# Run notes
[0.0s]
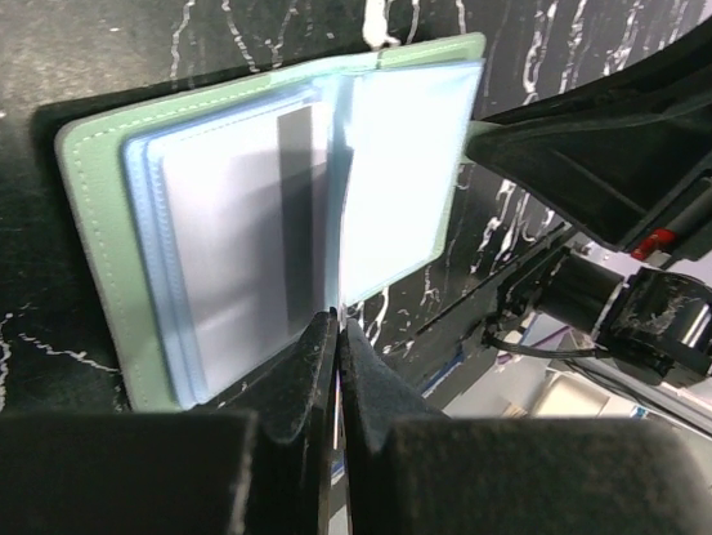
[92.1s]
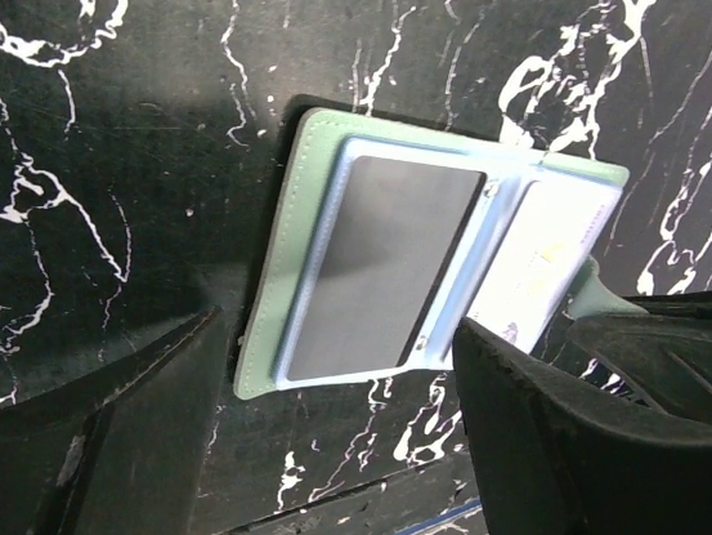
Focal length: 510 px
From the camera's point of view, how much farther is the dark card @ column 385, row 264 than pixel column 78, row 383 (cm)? 7.9
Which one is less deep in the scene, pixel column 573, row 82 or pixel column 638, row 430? pixel column 638, row 430
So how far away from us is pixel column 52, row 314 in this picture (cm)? 13.3
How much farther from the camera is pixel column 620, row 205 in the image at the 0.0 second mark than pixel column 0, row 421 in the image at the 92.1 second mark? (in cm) 14.2
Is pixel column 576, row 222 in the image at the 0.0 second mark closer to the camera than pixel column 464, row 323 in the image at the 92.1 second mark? No
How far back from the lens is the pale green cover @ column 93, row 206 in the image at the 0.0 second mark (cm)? 10.9
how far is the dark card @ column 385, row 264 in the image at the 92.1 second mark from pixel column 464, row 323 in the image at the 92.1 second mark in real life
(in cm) 3.9
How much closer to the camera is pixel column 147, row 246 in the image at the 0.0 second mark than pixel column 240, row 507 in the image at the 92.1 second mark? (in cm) 10.1
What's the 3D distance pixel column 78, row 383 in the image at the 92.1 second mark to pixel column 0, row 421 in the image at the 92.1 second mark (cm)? 2.1
